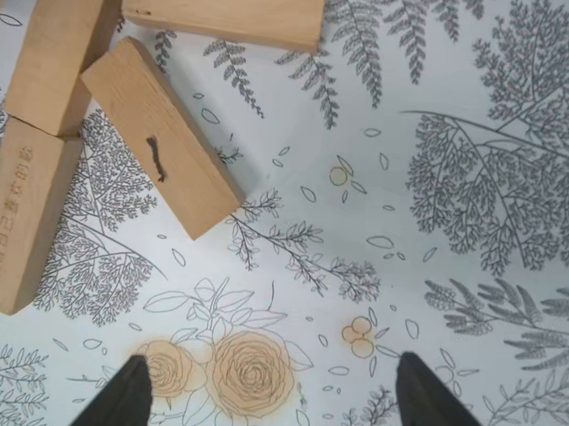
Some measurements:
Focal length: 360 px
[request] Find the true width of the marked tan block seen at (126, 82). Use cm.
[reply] 2.6 centimetres
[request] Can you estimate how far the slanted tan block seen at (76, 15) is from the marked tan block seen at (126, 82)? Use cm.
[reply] 3.0 centimetres
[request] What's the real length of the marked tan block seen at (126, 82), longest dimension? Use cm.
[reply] 7.5 centimetres
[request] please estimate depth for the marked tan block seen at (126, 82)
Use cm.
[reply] 13.9 centimetres
